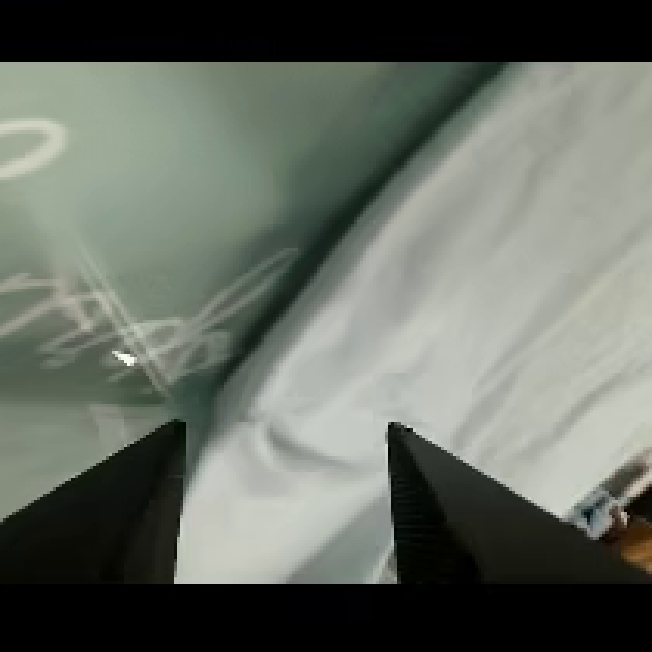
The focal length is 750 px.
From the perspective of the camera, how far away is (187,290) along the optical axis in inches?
5.93

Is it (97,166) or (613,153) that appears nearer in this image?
(97,166)

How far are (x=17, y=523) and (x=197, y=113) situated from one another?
7.3cm

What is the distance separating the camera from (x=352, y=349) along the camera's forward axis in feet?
0.677

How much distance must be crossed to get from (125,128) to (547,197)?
0.140 metres

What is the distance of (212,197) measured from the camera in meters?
0.138

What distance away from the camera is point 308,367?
19.6 cm

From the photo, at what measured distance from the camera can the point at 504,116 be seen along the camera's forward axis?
0.178 metres

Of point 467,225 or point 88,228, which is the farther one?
point 467,225

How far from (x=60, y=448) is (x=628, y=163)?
186mm

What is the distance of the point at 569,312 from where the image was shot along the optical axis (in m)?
0.293

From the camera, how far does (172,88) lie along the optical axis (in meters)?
0.116

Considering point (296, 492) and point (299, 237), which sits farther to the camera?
point (296, 492)

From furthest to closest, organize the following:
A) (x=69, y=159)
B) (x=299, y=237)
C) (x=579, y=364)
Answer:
1. (x=579, y=364)
2. (x=299, y=237)
3. (x=69, y=159)

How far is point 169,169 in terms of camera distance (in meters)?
0.127

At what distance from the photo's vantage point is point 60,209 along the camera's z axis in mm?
118

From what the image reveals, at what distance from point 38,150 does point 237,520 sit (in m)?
0.151

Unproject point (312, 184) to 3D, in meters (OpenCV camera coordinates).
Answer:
(-0.003, -0.029, 0.152)

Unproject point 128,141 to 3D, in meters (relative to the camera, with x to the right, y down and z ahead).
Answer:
(-0.031, -0.029, 0.118)

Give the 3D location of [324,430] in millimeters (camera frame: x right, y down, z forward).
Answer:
(0, 31, 223)

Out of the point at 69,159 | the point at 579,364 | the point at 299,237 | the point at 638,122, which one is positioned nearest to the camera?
the point at 69,159

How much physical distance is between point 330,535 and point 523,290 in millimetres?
122

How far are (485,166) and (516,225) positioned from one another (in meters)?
0.036
